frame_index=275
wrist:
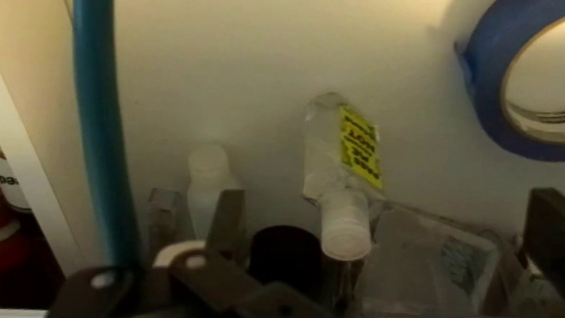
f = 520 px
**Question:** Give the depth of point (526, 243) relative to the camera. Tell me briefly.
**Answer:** Estimated at 0.162 meters.

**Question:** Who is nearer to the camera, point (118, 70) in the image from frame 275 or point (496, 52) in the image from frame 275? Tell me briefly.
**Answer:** Point (496, 52) in the image from frame 275 is the nearer one.

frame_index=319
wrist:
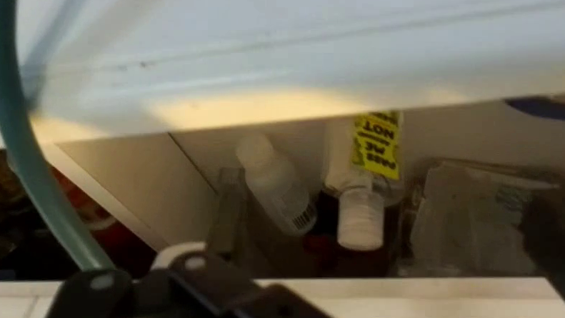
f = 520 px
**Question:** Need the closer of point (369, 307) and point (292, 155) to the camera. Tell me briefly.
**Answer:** The closer one is point (369, 307).

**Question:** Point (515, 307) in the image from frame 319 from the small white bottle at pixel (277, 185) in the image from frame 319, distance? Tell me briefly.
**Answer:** That's roughly 0.171 meters.

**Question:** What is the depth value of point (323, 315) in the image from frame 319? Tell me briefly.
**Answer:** Looks like 0.092 meters.

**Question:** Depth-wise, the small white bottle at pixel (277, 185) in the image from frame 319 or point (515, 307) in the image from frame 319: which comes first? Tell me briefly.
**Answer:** Point (515, 307) in the image from frame 319 is nearer the lens.

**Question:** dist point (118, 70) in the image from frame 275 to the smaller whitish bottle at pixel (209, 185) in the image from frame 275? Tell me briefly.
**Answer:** I get 0.083 meters.

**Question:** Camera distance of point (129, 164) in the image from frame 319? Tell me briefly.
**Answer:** Roughly 0.330 meters.

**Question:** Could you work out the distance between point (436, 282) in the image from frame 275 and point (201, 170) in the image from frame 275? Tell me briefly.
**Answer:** It comes to 0.163 meters.

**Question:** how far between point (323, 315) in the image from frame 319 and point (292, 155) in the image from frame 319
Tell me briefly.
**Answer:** ~0.268 meters

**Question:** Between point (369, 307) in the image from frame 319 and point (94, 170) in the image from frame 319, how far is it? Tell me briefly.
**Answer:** Estimated: 0.167 meters.

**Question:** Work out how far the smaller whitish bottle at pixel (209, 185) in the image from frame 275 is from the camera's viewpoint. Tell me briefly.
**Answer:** 0.312 meters, roughly.

